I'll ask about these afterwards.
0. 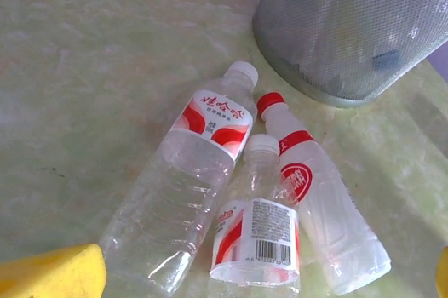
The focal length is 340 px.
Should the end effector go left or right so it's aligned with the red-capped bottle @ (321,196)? right
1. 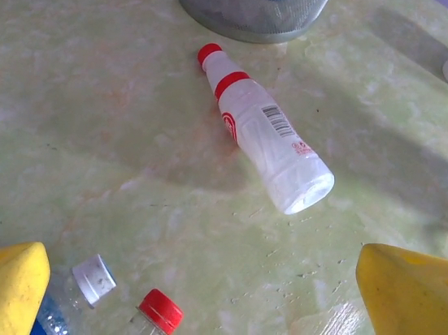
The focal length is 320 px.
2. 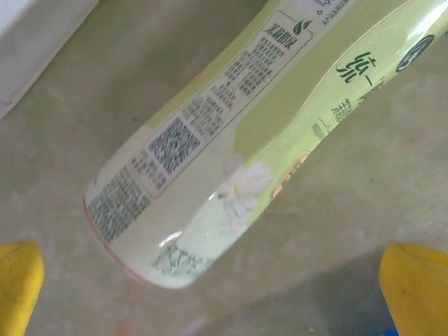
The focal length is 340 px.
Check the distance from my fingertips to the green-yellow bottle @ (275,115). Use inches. approximately 1.9 inches
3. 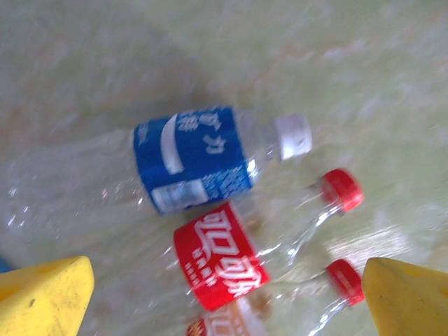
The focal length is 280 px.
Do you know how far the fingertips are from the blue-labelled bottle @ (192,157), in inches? approximately 3.3 inches
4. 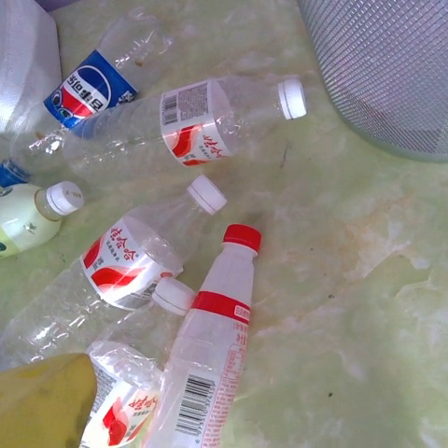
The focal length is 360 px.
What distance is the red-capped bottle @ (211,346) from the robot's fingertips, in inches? approximately 6.7 inches
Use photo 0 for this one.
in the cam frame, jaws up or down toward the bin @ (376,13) up
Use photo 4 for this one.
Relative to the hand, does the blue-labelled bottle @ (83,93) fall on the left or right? left
